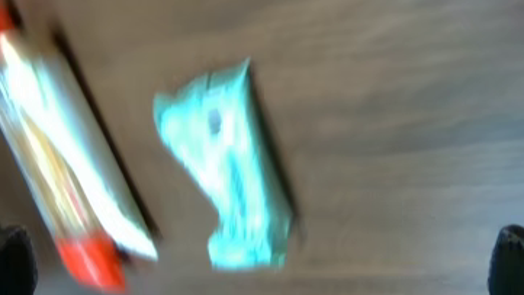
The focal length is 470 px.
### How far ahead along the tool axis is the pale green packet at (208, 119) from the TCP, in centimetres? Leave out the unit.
18.0

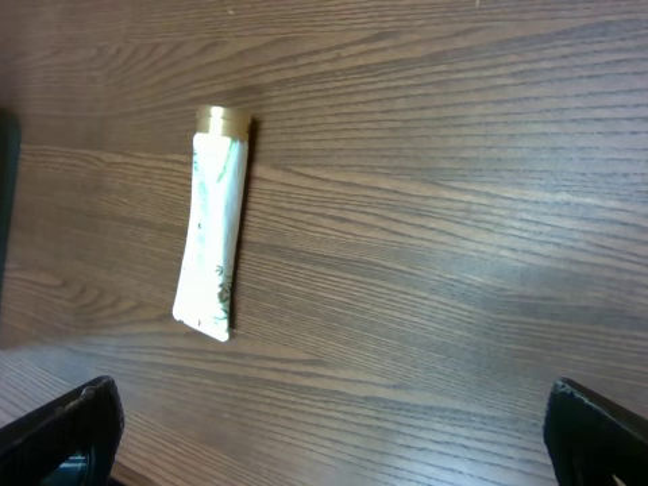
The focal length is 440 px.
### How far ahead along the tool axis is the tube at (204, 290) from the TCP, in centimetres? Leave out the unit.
27.9

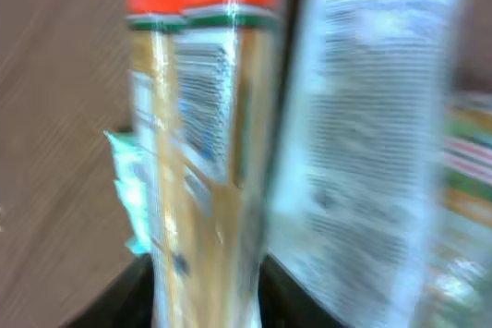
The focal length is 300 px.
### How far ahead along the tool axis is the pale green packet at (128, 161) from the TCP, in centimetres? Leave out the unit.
9.3

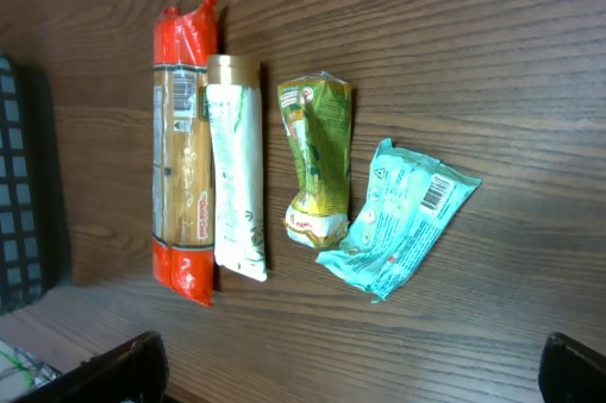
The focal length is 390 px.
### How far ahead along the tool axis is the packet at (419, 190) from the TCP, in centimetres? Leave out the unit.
19.9

